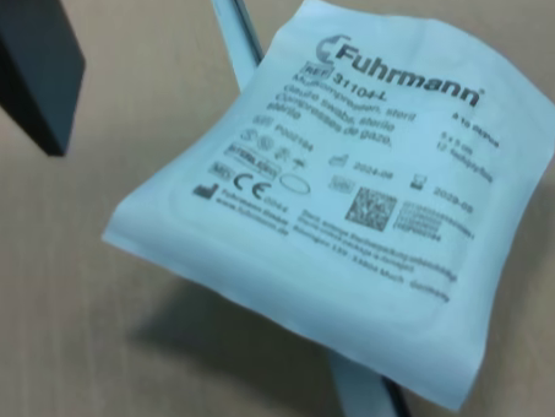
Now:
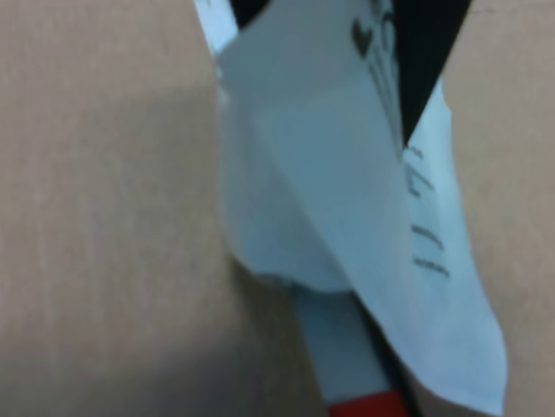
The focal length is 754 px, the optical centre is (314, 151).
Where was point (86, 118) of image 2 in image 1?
hidden
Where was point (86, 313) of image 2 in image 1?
[188, 401]
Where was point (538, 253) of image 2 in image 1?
[524, 345]
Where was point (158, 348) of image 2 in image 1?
out of view
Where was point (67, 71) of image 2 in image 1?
hidden
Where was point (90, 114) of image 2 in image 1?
hidden
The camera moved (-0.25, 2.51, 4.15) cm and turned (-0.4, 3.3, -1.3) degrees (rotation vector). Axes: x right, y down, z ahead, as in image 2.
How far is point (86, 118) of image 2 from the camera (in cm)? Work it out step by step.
Match in image 1: hidden, so can't triangulate
Depth ≈ 13.3 cm
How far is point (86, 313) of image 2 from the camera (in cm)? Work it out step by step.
Match in image 1: (188, 401)
Lens distortion: small
Without the rotation = (188, 401) rotated by (0.4, -3.3, 1.3) degrees = (138, 395)
Shift in y = 395 − 313 = 82 px
Pixels from centre = 395 − 151 = 244 px
Depth = (focal length × move down − pixels from centre × move ahead) ÷ shift = (754 × 2.51 − 244 × 4.15) ÷ 82 = (1892.54 − 1012.6) ÷ 82 = 879.94 ÷ 82 = 10.7 cm
